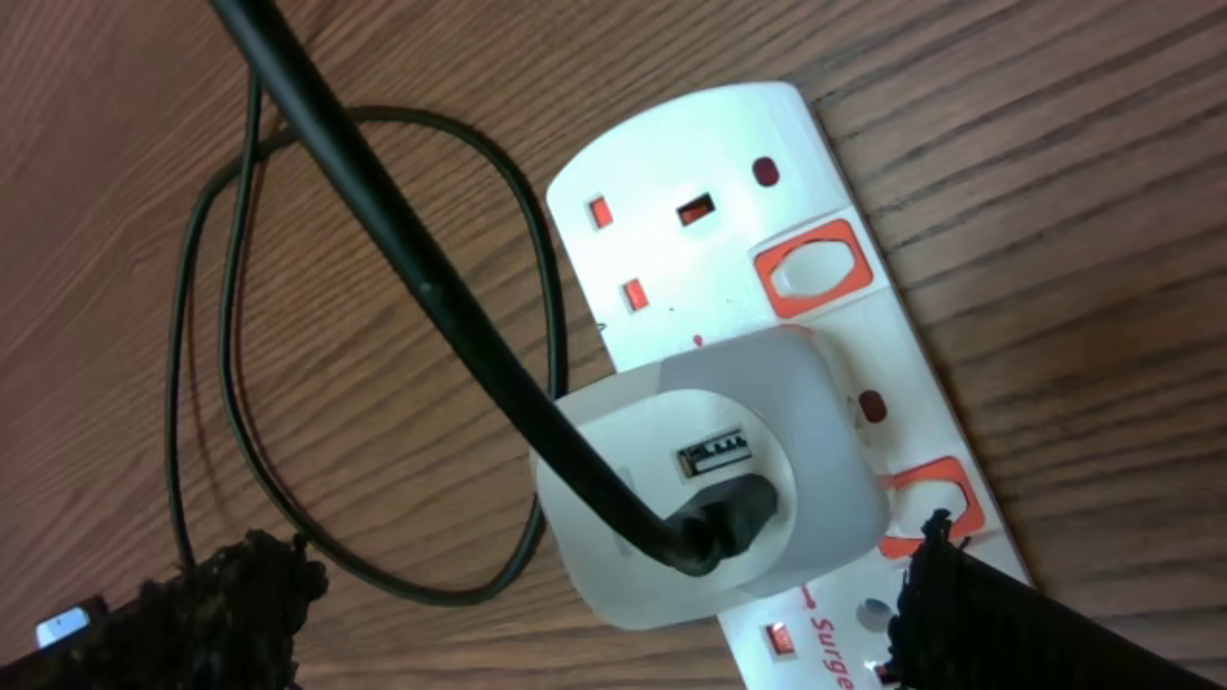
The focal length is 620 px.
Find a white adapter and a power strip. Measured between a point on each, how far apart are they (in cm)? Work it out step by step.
White adapter: at (731, 411), depth ≈ 10.7 cm
Power strip: at (721, 250), depth ≈ 13.9 cm
Gap in the image plane ≈ 3.3 cm
Depth gap = 13.9 - 10.7 = 3.2 cm
Straight-line distance = √(gap in the image plane² + depth gap²) = √(3.3² + 3.2²) = 4.6 cm
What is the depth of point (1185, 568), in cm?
12.7
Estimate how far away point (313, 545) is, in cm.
25.4
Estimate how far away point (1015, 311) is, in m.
0.136
